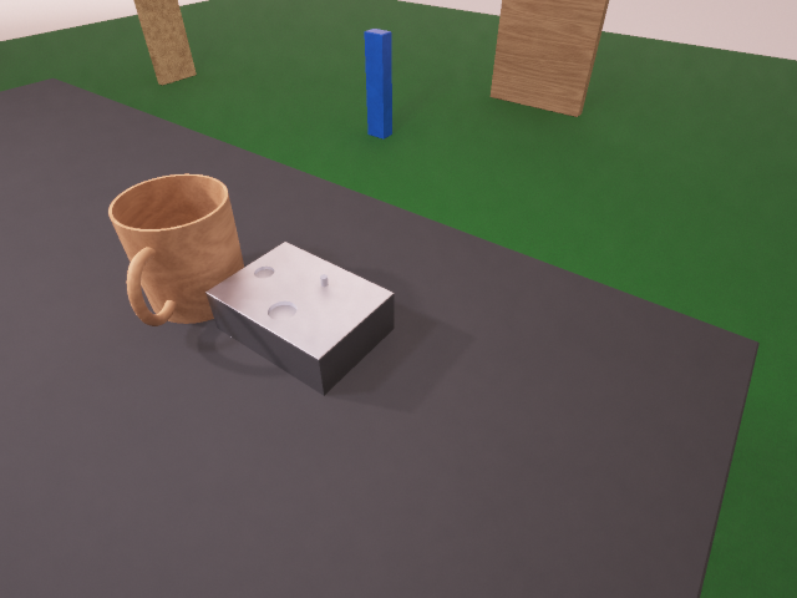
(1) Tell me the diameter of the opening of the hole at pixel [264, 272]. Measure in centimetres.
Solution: 1.8
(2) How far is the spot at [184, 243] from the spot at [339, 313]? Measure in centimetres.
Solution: 14.1
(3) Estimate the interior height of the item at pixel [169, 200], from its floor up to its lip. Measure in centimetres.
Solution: 9.9
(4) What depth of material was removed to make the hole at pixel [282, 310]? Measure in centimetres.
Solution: 0.4
